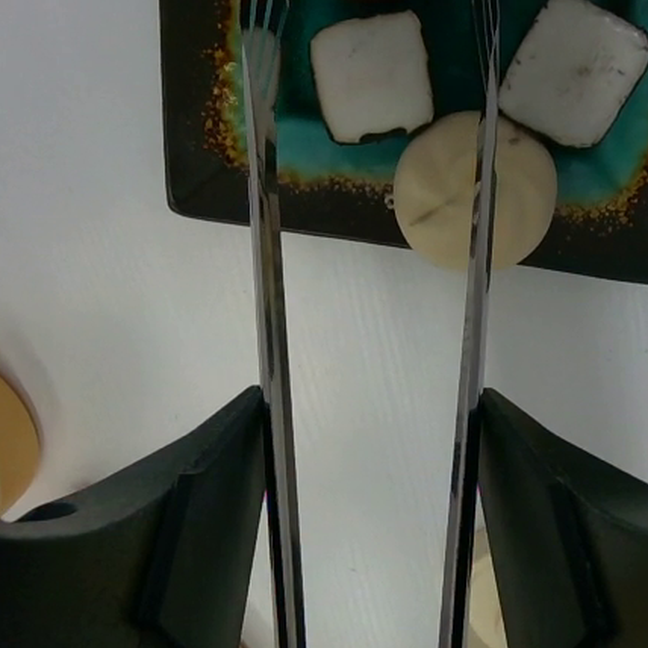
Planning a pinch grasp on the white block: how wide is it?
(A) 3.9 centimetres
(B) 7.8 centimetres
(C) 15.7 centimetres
A
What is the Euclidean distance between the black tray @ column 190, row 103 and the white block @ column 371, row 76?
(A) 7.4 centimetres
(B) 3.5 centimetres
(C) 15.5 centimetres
A
